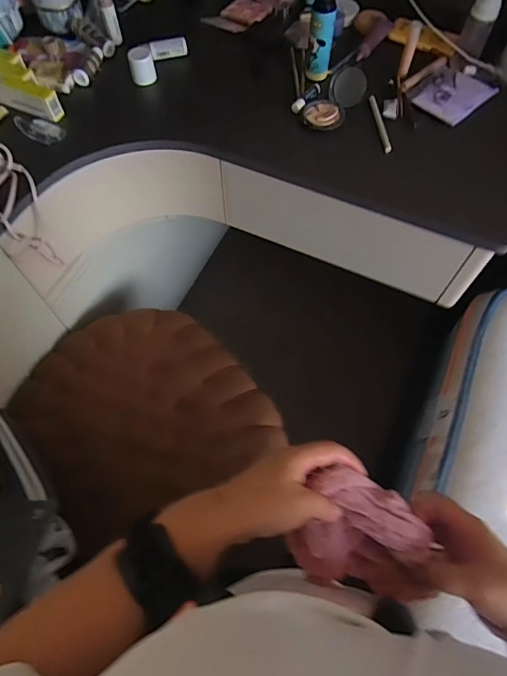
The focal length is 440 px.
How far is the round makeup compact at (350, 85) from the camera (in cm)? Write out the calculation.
Edge pixels: (348, 65), (348, 108)
Physical span ≈ 7.1 cm
Span in pixels = 108 - 65 = 43 px
Distance from the camera = focal length · physical span / span in pixels = 440 · 7.1 / 43 = 72.7 cm
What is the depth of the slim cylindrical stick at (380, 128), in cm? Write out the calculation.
Edge pixels: (370, 95), (389, 153)
Physical span ≈ 10.1 cm
Span in pixels = √((389 - 370)² + (153 - 95)²) = 61 px
Distance from the camera = focal length · physical span / span in pixels = 440 · 10.1 / 61 = 72.9 cm
